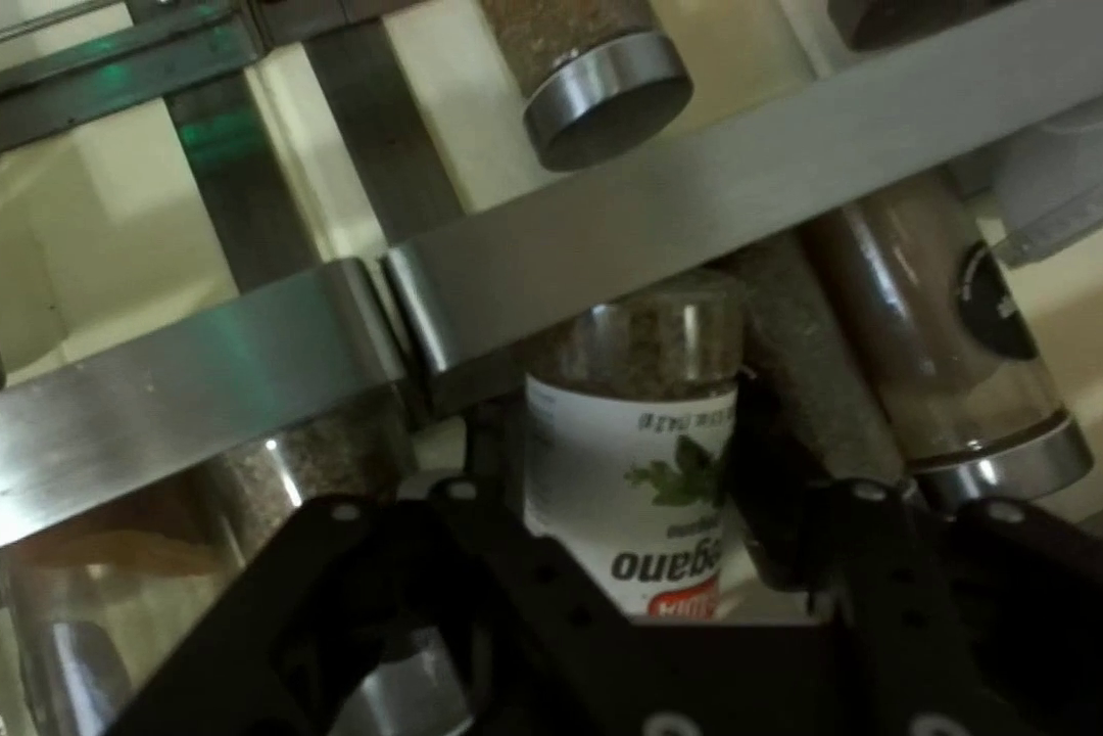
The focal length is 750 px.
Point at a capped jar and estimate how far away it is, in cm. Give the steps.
Pixel: (954, 338)
Endpoints: (870, 388), (1021, 312)
Span in pixels = √((1021 - 870)² + (388 - 312)²) = 169 px
True span ≈ 3.9 cm
Depth = focal length · true span / span in pixels = 750 · 3.9 / 169 = 17.3 cm
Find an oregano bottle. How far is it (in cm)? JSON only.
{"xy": [628, 500], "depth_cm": 14.6}
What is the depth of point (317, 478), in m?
0.150
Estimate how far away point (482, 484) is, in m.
0.126
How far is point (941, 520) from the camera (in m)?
0.126
